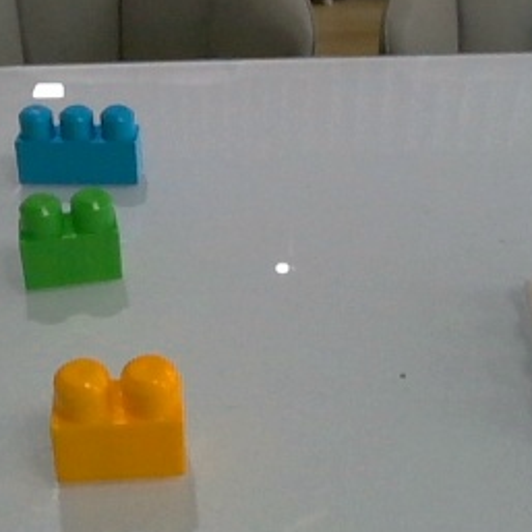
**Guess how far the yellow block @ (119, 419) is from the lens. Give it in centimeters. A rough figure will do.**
Approximately 39 cm.

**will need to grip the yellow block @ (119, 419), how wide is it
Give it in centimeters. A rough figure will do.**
I'd estimate 6 cm.

